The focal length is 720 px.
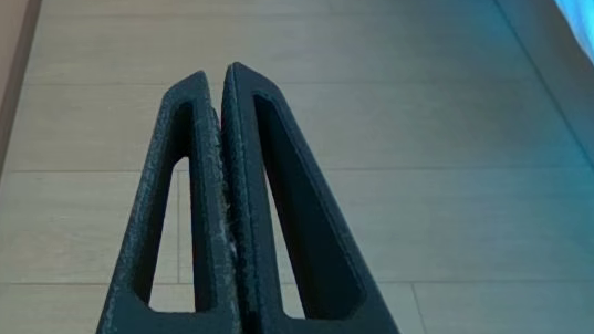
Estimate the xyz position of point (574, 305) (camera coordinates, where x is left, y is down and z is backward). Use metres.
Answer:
(-0.329, 0.167, -0.971)

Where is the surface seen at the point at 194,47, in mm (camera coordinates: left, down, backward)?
(181, -209, -1237)

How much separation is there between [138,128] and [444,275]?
1.572 feet

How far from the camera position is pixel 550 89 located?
1.229 m

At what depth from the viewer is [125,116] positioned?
1101 mm

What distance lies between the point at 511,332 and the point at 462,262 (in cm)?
10.5

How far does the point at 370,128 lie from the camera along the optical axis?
1146 mm

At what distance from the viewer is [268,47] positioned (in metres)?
1.258

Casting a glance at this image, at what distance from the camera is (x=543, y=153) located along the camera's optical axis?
3.772ft

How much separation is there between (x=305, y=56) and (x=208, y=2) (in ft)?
0.760

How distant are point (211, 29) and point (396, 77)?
329mm

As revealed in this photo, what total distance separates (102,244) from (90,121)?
0.238 m

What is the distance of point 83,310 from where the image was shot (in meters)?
0.867

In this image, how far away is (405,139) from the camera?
1.138 metres

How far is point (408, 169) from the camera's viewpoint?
1.096 metres

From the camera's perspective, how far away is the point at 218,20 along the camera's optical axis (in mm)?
1300

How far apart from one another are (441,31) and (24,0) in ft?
2.416

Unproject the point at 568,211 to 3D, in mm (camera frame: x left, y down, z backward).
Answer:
(-359, 58, -1076)
